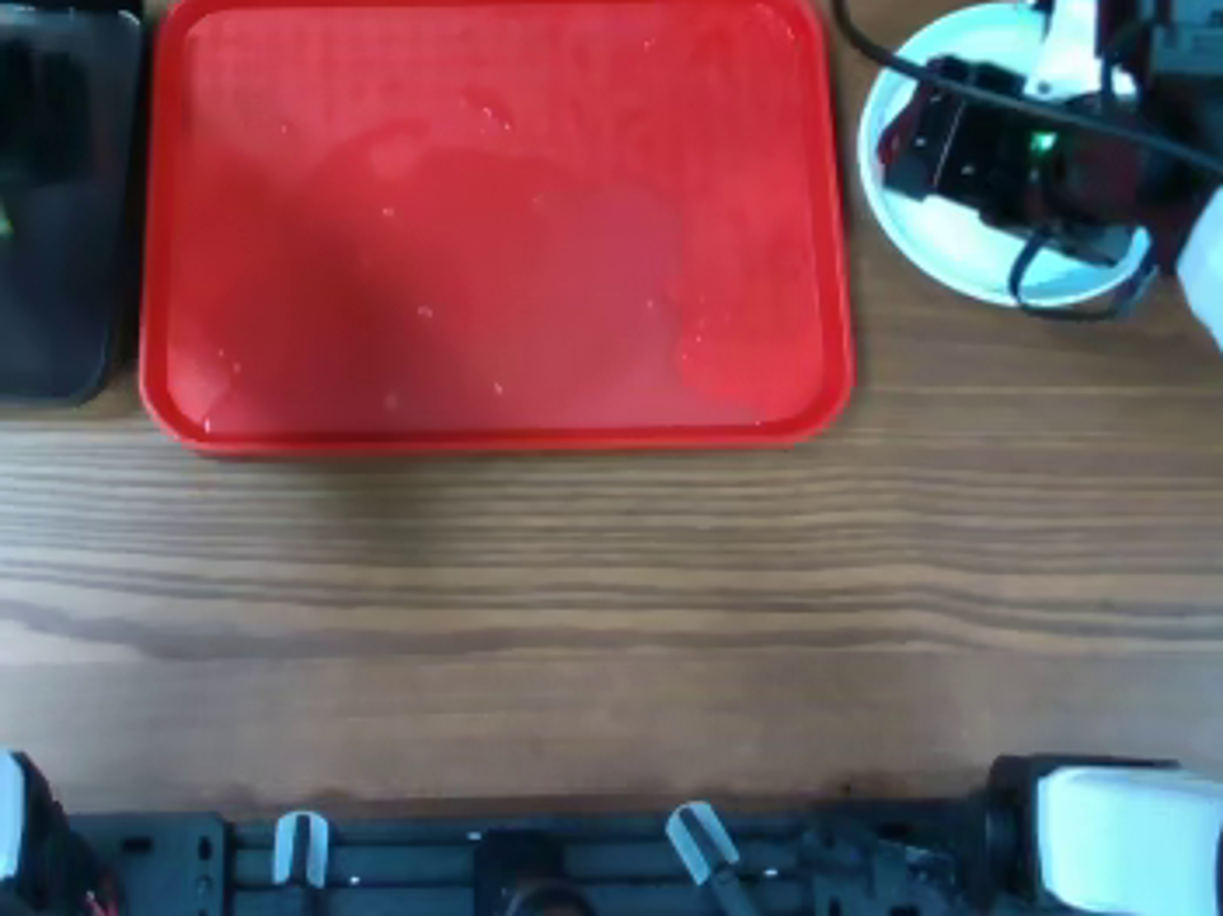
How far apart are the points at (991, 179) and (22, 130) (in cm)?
45.5
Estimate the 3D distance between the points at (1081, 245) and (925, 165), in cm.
7.9
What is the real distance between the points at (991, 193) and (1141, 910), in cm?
30.2
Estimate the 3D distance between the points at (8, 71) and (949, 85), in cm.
44.7
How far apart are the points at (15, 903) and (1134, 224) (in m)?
0.543
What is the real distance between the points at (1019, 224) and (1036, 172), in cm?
4.1
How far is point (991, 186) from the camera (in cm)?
71.7
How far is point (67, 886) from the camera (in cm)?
71.0
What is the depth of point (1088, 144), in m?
0.648
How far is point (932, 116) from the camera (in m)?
0.731
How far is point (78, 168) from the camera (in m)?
0.790
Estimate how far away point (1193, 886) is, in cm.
54.7
